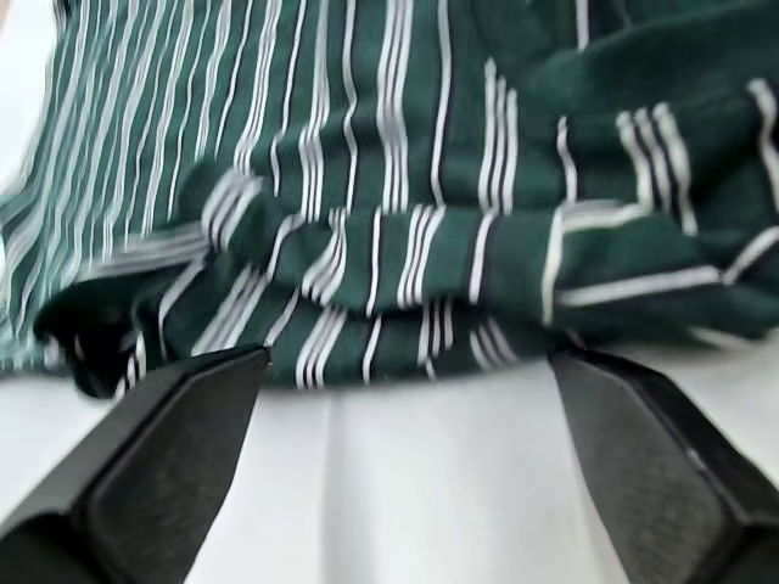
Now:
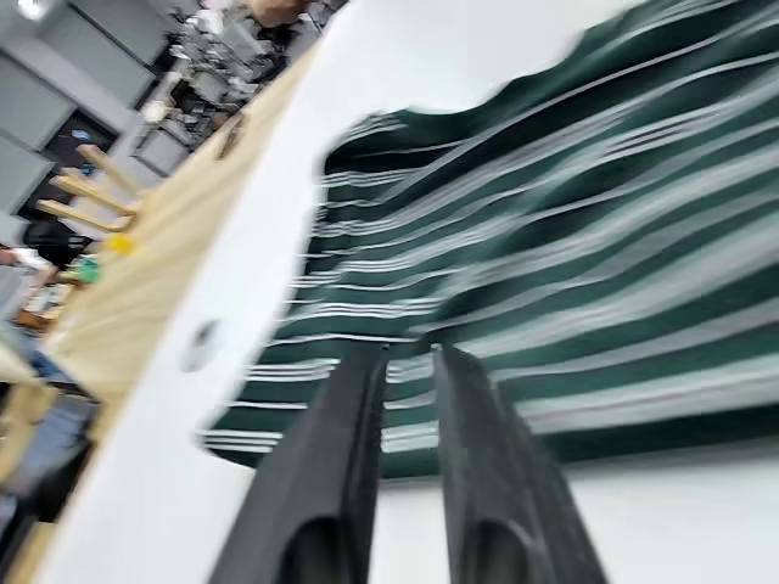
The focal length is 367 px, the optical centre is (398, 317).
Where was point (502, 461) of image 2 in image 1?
on the gripper
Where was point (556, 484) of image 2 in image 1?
on the gripper
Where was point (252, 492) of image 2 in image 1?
on the gripper
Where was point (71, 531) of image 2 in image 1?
out of view
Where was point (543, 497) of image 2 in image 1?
on the gripper
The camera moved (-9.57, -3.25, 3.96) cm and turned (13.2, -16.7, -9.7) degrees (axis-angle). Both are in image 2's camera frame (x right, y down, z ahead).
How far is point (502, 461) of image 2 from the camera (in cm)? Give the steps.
Same point in image 1: it moves with the camera, so can't triangulate
Depth by eye ~ 5.9 cm
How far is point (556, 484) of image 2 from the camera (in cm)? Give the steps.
Same point in image 1: it moves with the camera, so can't triangulate
Depth by eye ~ 5.7 cm
